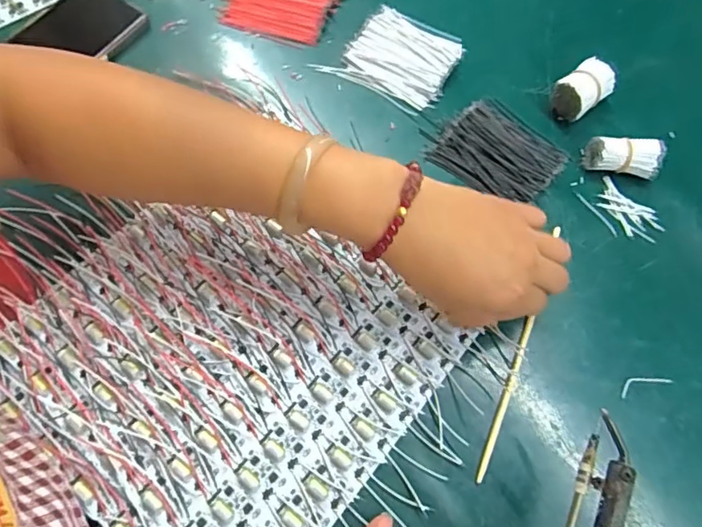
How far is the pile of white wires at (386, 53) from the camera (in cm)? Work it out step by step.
Opposite edges: (308, 66), (464, 49)
Real span ~ 13.5 cm
Span in the image = sqrt((464 - 308)**2 + (66 - 49)**2) = 157 px
Focal length ~ 540 px
Depth = focal length * real span / span in the image = 540 * 13.5 / 157 = 46.4 cm
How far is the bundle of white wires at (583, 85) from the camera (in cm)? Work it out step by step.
Opposite edges: (552, 113), (610, 66)
Real span ~ 6.1 cm
Span in the image = sqrt((610 - 552)**2 + (113 - 66)**2) = 75 px
Depth = focal length * real span / span in the image = 540 * 6.1 / 75 = 43.9 cm
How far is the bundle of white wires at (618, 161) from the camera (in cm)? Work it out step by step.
Opposite edges: (583, 149), (662, 162)
Real span ~ 6.2 cm
Span in the image = sqrt((662 - 583)**2 + (162 - 149)**2) = 80 px
Depth = focal length * real span / span in the image = 540 * 6.2 / 80 = 41.9 cm
